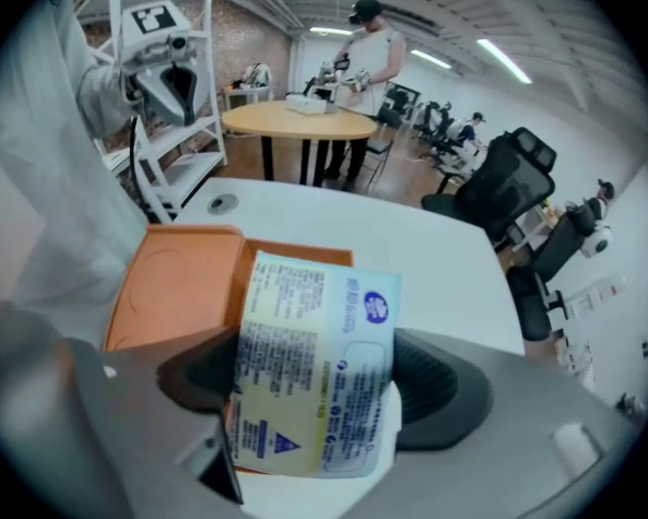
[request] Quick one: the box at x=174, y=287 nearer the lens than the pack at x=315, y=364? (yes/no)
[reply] no
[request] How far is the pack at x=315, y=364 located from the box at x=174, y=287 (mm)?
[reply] 170 millimetres
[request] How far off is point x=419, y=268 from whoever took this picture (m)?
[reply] 0.285 metres
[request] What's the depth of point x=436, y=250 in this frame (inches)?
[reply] 12.5 inches
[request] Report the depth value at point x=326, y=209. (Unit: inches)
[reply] 13.0 inches
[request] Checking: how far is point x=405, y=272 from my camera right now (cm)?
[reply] 27.5 centimetres
